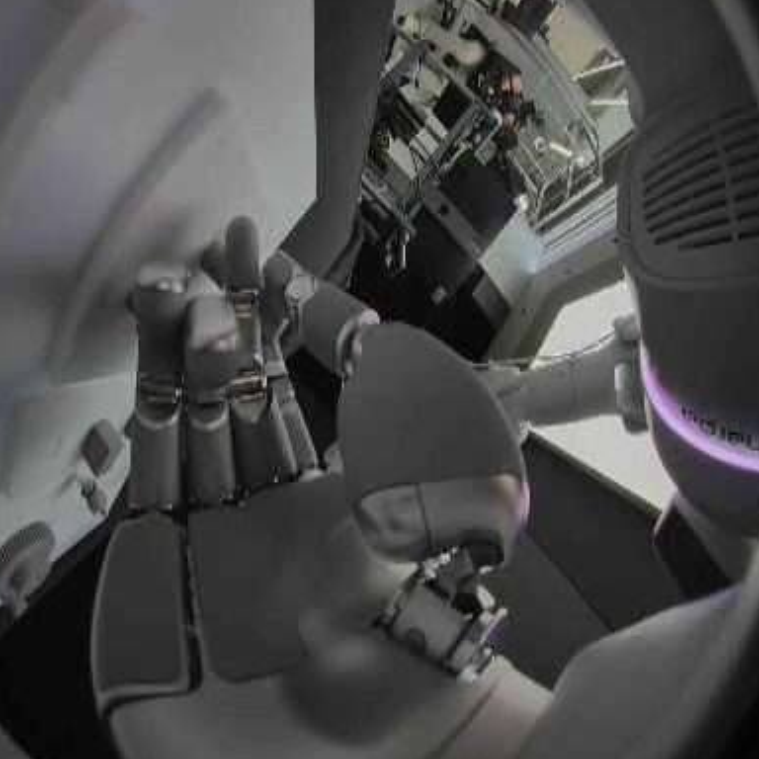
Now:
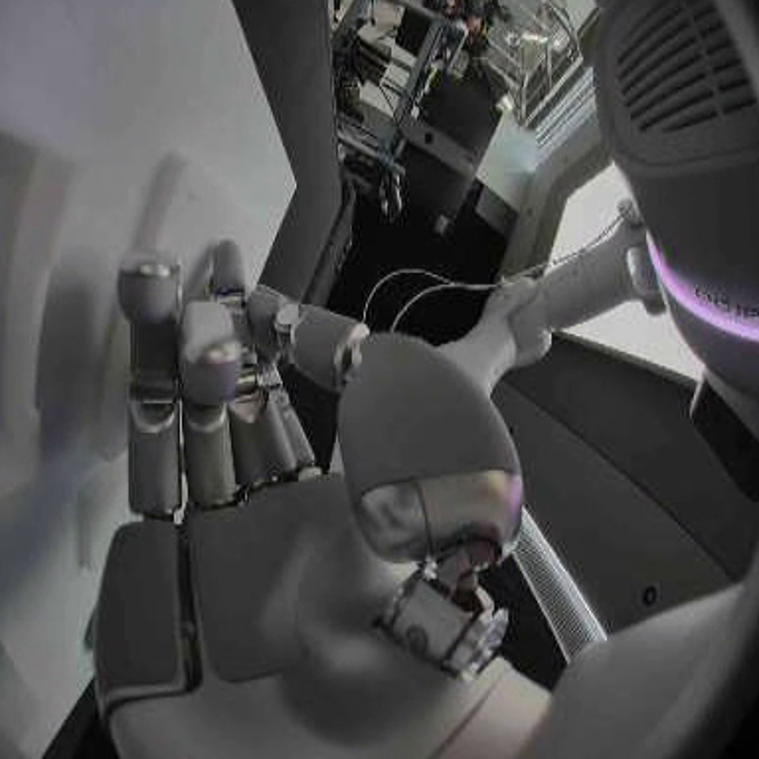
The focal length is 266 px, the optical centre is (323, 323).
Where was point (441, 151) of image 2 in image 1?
[453, 225]
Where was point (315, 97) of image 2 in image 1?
[355, 119]
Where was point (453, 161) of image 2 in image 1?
[462, 238]
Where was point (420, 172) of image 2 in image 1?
[428, 239]
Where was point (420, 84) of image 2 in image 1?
[446, 156]
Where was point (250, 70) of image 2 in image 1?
[309, 53]
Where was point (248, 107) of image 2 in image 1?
[296, 89]
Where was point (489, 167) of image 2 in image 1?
[493, 257]
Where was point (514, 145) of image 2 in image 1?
[521, 243]
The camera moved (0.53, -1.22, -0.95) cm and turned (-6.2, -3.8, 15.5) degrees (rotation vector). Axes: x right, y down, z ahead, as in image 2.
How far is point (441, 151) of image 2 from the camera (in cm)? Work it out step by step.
Match in image 1: (453, 225)
Lens distortion: too large to triangulate
Estimated depth: about 93.3 cm
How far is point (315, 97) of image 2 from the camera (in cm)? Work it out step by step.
Match in image 1: (355, 119)
Lens distortion: too large to triangulate
Estimated depth: about 19.3 cm
